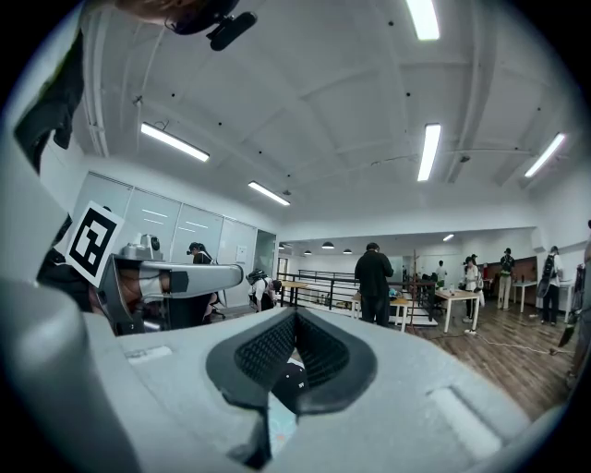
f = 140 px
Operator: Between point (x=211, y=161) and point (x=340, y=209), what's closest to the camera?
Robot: point (x=211, y=161)
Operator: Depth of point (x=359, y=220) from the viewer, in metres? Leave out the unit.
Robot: 3.48
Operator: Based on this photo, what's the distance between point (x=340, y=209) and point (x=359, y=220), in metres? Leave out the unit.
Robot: 0.66
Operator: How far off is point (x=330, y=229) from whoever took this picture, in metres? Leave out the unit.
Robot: 3.90
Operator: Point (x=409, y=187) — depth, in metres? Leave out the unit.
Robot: 2.86
